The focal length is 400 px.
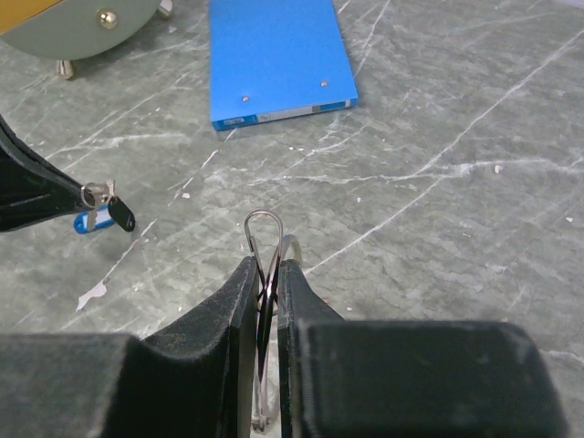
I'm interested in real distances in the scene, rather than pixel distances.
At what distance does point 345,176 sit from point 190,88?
222 millimetres

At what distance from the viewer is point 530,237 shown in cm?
35.8

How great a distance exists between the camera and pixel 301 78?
440mm

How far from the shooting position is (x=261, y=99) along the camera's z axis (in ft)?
1.418

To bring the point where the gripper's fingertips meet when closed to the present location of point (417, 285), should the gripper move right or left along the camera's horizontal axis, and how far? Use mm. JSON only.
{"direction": "right", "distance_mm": 118}

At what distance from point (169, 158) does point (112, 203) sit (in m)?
0.085

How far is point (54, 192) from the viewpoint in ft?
1.063

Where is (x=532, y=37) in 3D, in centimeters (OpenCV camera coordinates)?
(27.7, -20.9, 45.5)

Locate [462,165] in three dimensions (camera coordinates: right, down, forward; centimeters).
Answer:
(17.0, -5.3, 39.6)

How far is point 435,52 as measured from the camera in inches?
18.10

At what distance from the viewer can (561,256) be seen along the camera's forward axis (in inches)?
13.72

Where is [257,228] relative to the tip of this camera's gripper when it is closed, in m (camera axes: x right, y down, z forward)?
(-0.026, -0.009, 0.240)

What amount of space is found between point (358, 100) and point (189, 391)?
410 millimetres

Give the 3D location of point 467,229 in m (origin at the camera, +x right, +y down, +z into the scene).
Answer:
(0.163, 0.010, 0.368)

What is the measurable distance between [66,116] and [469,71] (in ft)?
1.571

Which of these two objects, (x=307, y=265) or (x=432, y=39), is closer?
(x=307, y=265)

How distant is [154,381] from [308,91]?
41.8cm

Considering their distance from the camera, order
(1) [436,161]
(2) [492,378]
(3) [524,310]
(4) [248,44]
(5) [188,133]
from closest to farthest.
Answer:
(2) [492,378] → (3) [524,310] → (1) [436,161] → (5) [188,133] → (4) [248,44]

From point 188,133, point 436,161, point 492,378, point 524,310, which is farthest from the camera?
point 188,133

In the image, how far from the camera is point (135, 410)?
40mm

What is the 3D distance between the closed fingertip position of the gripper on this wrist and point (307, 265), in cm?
22.1

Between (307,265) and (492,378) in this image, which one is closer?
(492,378)

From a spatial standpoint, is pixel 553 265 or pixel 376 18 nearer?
pixel 553 265

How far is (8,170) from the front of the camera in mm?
289

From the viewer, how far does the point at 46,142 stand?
463 mm

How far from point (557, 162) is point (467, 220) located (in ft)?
0.367

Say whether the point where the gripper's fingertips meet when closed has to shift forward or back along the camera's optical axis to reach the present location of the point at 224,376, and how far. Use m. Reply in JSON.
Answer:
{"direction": "back", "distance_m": 0.077}
